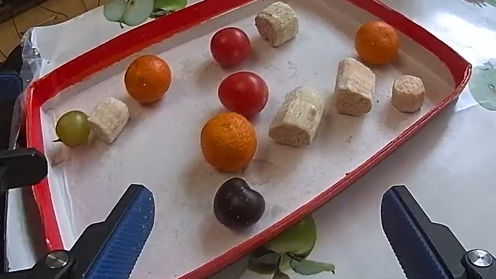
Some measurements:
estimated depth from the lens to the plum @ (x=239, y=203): 17 centimeters
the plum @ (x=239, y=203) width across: 3 centimeters
